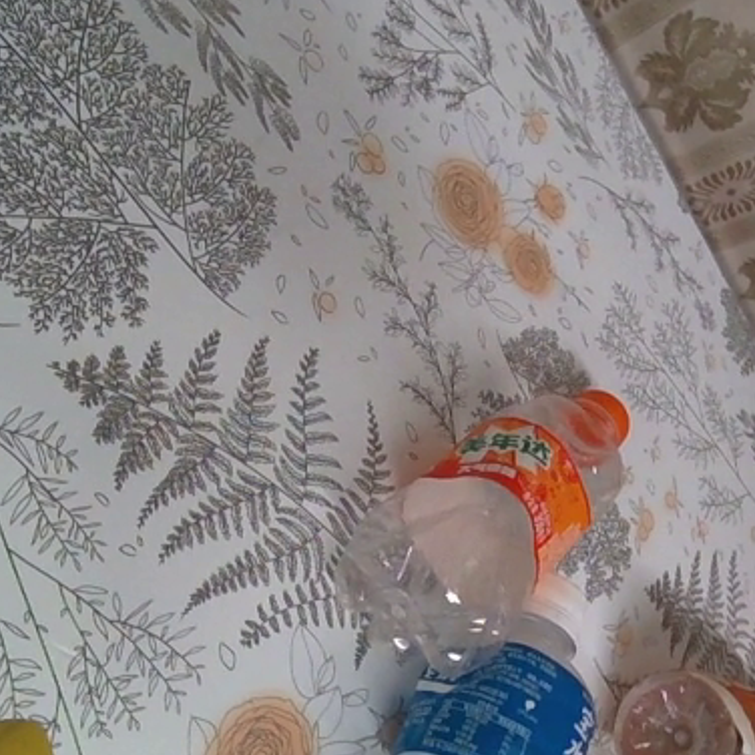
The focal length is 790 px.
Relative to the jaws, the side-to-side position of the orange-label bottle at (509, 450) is 1.0in right.
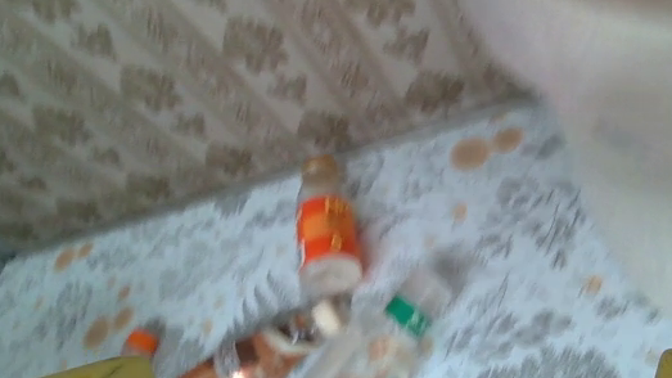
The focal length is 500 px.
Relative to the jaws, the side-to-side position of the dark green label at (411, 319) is 0.4in right.
